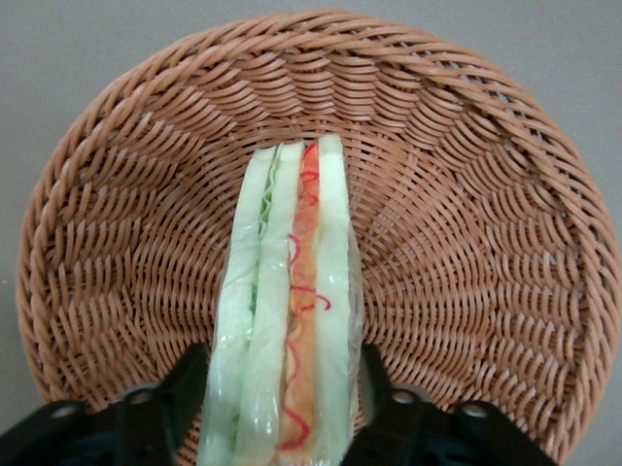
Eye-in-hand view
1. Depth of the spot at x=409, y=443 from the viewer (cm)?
Around 8.6 cm
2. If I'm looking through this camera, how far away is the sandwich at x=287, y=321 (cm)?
Around 13.2 cm
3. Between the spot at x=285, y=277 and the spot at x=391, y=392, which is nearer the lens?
The spot at x=391, y=392
